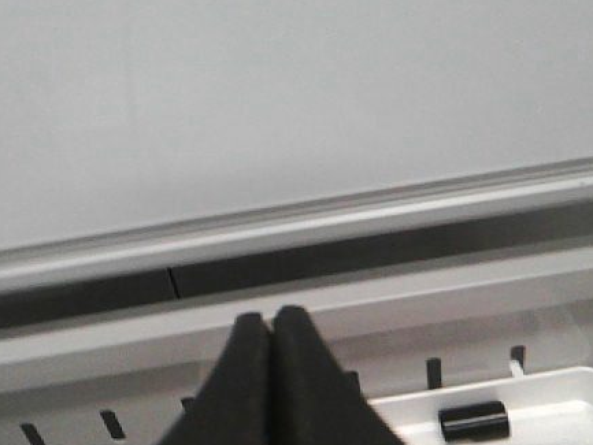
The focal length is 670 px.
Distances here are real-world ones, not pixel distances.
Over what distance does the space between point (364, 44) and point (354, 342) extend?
15.1cm

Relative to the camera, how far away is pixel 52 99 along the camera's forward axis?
0.742 feet

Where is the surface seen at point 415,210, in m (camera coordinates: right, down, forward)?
(0.046, -0.005, 0.262)

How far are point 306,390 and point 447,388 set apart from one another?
0.899 feet

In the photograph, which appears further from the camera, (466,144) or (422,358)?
(422,358)

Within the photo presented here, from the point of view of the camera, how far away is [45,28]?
21.1 cm

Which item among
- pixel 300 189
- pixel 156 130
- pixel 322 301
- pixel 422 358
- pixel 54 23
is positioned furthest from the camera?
pixel 422 358

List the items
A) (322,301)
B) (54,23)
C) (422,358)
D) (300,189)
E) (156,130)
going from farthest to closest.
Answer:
(422,358), (322,301), (300,189), (156,130), (54,23)

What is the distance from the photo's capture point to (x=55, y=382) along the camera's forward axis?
310 millimetres

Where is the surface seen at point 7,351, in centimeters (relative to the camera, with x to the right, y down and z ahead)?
(-12.9, 5.7, 30.1)

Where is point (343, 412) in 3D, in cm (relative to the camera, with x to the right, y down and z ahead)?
(0.6, 2.3, 8.2)

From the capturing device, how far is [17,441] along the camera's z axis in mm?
350

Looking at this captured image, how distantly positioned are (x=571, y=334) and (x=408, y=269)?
0.303 feet

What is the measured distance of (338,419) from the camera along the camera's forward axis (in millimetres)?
81

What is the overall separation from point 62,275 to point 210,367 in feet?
0.316

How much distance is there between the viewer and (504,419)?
0.335 metres

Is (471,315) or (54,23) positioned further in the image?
(471,315)

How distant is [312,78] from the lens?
231 mm

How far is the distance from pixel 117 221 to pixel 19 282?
48mm

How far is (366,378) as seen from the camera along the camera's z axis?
345 millimetres

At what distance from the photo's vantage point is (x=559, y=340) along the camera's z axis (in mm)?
331

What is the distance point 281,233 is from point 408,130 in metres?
0.063

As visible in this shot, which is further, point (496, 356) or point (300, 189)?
point (496, 356)
